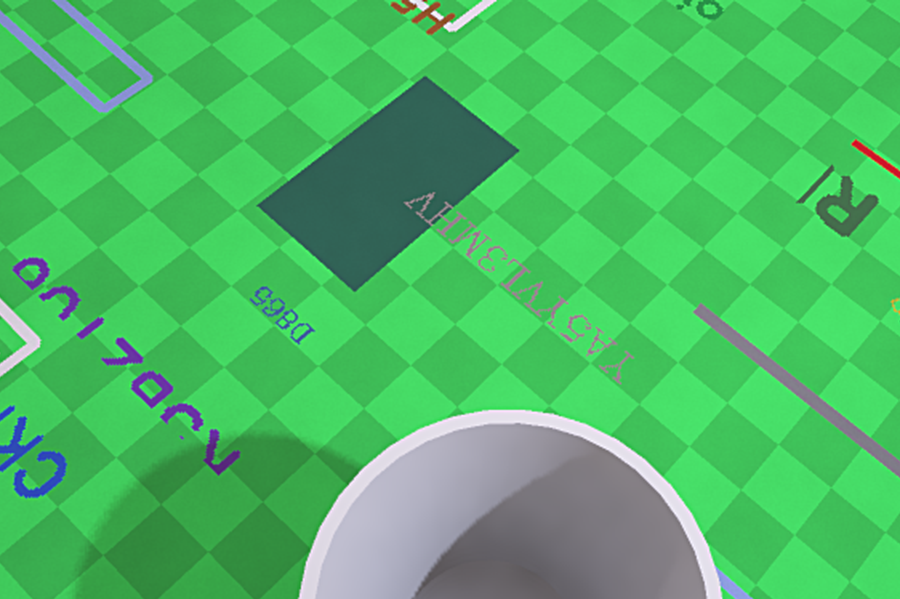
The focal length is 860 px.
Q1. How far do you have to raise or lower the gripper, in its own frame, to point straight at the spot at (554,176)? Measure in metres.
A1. up 0.055

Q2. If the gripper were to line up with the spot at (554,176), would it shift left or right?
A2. right

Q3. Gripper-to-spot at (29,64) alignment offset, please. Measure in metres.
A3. left 0.149; up 0.093

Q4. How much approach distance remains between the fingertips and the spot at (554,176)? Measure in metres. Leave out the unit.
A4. 0.227

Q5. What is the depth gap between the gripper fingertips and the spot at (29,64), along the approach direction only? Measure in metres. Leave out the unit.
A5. 0.246

